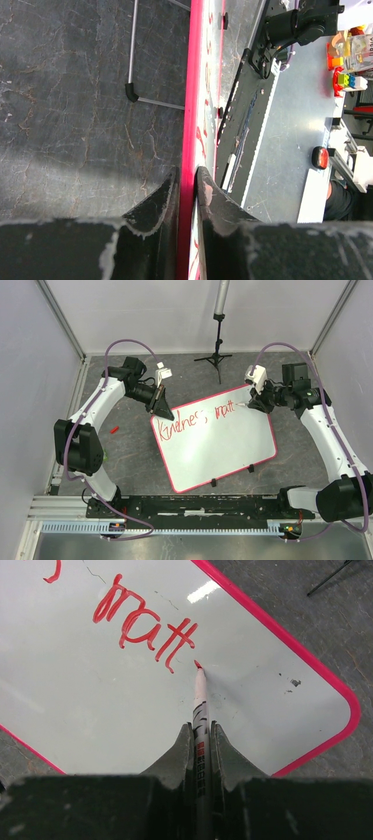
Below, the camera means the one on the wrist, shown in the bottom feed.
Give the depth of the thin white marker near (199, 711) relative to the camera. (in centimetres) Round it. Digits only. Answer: 15
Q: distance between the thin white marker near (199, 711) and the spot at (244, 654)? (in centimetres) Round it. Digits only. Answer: 5
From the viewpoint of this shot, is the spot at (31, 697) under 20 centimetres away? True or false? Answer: False
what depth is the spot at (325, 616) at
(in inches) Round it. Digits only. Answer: 14
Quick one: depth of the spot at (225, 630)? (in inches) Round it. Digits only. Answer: 6
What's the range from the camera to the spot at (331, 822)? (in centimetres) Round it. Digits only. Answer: 3
